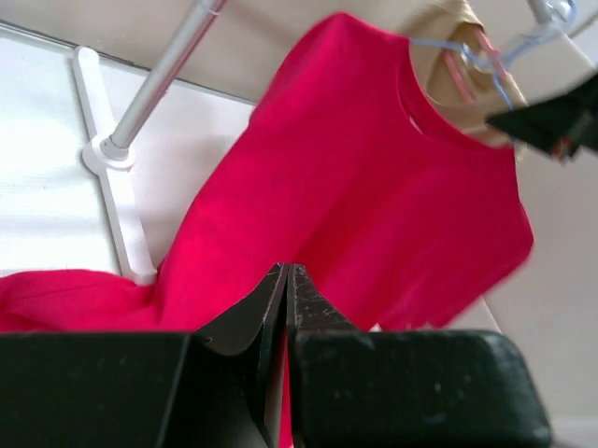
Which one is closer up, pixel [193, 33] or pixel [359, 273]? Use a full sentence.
Weighing pixel [193, 33] against pixel [359, 273] for camera distance, the nearer is pixel [193, 33].
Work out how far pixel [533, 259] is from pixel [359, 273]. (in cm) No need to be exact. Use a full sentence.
The direct distance between pixel [533, 259] and pixel [359, 273] works out to 46 cm.
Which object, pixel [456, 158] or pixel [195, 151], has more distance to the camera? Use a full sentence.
As for pixel [456, 158] and pixel [195, 151], the farther away is pixel [195, 151].
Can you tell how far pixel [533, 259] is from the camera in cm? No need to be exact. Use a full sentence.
Looking through the camera, pixel [533, 259] is about 72 cm away.
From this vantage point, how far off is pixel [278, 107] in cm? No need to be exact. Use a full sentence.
In this image, the depth of pixel [278, 107] is roughly 44 cm.
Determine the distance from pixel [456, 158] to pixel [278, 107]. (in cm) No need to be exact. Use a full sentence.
Pixel [278, 107] lies at a distance from pixel [456, 158] of about 22 cm.
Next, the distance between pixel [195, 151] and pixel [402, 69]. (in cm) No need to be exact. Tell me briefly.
Straight-line distance, pixel [195, 151] to pixel [402, 69]: 35 cm.
